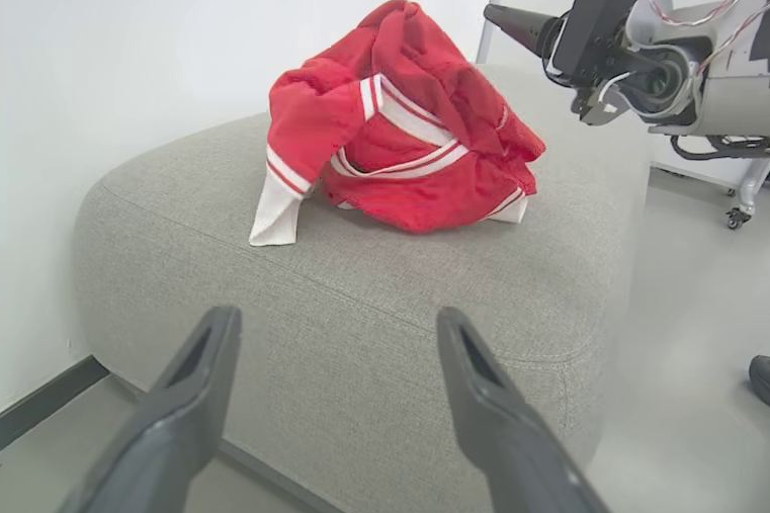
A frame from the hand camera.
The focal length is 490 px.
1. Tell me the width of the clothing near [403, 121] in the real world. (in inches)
7.8 inches
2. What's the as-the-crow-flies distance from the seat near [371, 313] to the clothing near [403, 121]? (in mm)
157 millimetres
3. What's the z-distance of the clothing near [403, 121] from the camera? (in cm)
39.8 centimetres
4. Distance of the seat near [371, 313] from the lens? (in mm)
396 millimetres
